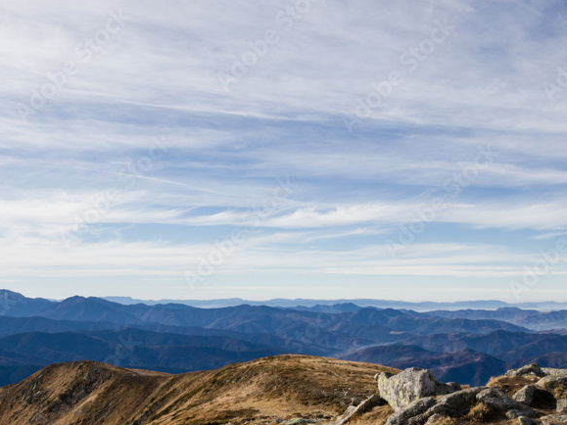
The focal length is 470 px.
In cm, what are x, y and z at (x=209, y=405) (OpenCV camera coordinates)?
(-964, 2630, 6308)

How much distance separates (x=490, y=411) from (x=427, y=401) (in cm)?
317

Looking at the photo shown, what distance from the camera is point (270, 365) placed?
72819 millimetres

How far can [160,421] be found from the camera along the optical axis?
222 feet

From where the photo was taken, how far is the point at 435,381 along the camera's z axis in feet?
86.0

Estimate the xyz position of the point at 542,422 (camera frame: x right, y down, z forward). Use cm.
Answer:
(1103, 903, 1850)

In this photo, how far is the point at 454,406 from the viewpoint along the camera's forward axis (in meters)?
21.4

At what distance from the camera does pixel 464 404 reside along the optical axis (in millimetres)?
21549

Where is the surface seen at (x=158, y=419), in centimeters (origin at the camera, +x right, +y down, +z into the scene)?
(-1864, 3193, 7228)

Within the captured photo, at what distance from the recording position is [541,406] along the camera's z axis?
2208cm

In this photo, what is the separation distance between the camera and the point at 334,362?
7650 cm

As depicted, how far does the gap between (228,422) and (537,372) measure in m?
26.0

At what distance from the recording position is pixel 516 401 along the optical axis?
21.5 m

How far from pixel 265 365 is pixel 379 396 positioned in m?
46.5

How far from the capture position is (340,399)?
48.7 metres
